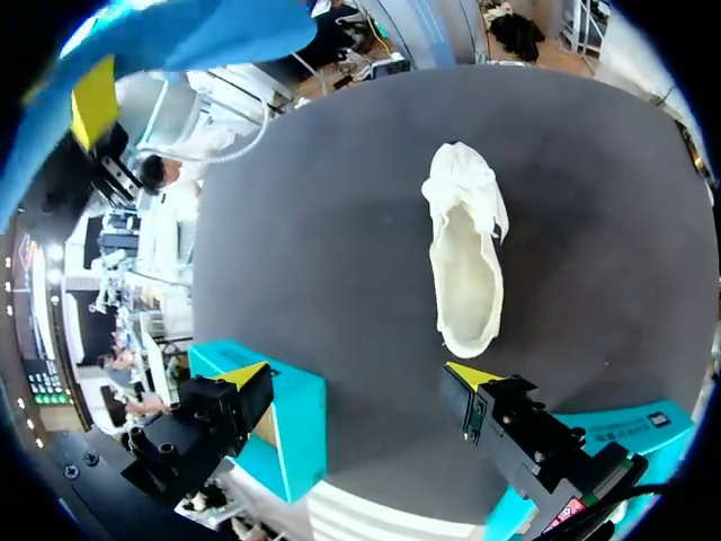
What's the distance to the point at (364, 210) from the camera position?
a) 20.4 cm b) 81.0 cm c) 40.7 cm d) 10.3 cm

c) 40.7 cm

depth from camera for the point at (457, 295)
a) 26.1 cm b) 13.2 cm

a) 26.1 cm

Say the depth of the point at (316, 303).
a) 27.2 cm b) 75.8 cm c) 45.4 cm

c) 45.4 cm

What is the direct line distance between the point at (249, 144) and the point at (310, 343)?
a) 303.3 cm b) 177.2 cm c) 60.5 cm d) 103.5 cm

c) 60.5 cm

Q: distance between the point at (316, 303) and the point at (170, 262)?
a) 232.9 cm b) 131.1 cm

b) 131.1 cm

